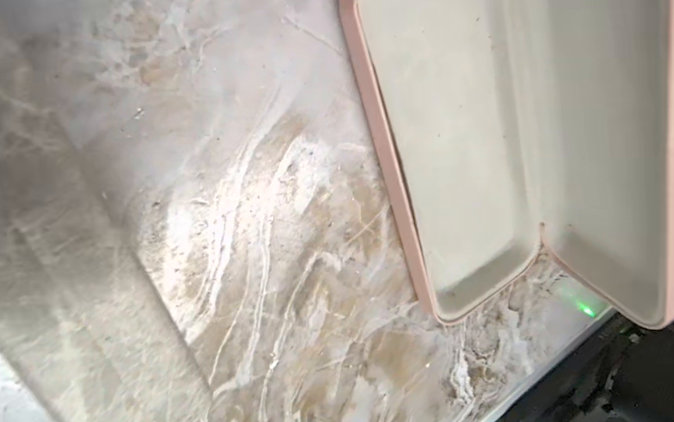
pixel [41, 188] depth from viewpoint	10.6 cm
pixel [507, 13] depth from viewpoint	22.7 cm
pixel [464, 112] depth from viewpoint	23.5 cm
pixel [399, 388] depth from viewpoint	28.5 cm
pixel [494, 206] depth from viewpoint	26.5 cm
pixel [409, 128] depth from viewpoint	22.5 cm
